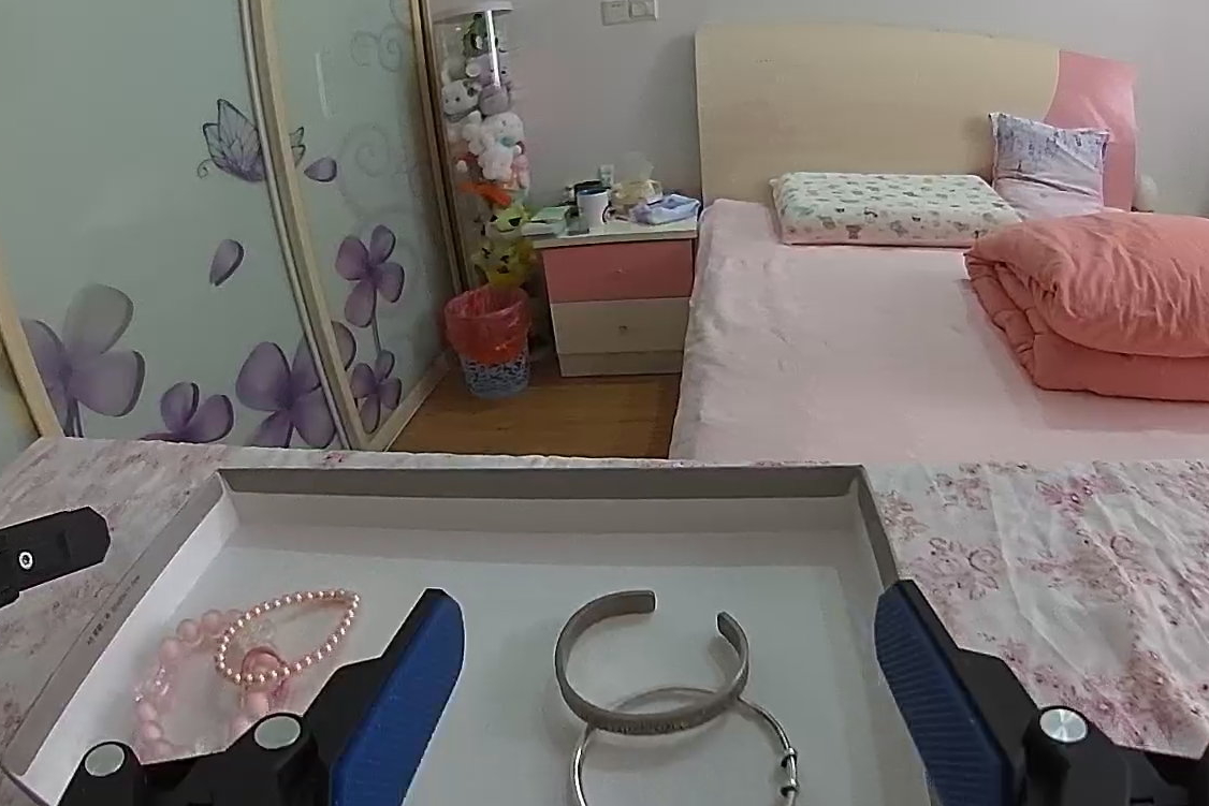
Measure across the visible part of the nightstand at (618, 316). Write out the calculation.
True span ≈ 46.0 cm
Edges: (615, 221), (620, 373)
Span in the image = sqrt((620 - 615)^2 + (373 - 221)^2) = 152 px
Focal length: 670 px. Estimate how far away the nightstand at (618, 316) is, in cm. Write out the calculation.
Depth = focal length * true span / span in the image = 670 * 46.0 / 152 = 202.8 cm
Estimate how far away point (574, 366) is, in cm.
203.4
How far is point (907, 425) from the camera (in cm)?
91.7
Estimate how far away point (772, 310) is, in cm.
128.3
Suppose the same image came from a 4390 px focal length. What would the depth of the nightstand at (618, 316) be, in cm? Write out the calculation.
Depth = focal length * true span / span in the image = 4390 * 46.0 / 152 = 1328.6 cm
